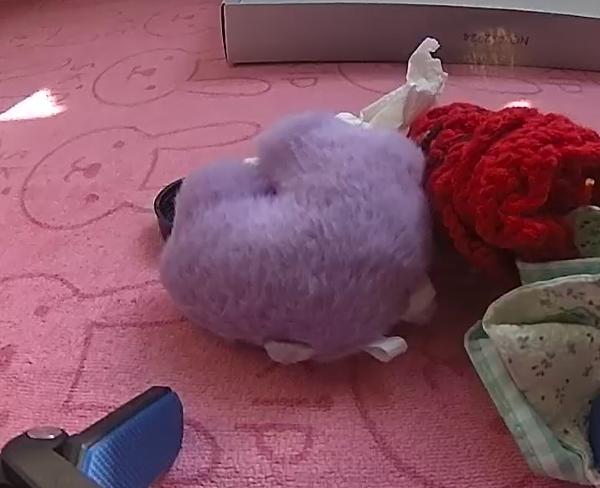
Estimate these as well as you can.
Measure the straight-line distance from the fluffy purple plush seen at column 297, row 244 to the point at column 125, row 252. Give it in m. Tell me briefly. About 0.083 m, straight-line.
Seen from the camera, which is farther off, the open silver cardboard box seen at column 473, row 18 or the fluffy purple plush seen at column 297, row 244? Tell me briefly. The farther one is the open silver cardboard box.
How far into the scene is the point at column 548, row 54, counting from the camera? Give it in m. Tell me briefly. Maybe 0.320 m.
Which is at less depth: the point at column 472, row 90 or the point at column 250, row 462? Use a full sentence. The point at column 250, row 462 is closer to the camera.
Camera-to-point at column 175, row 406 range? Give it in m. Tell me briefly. 0.145 m, roughly.
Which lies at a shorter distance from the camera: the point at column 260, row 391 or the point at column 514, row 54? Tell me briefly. The closer one is the point at column 260, row 391.
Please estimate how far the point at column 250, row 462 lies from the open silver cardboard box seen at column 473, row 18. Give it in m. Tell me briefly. Best guess: 0.262 m.
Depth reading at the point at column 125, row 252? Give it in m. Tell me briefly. About 0.215 m from the camera.
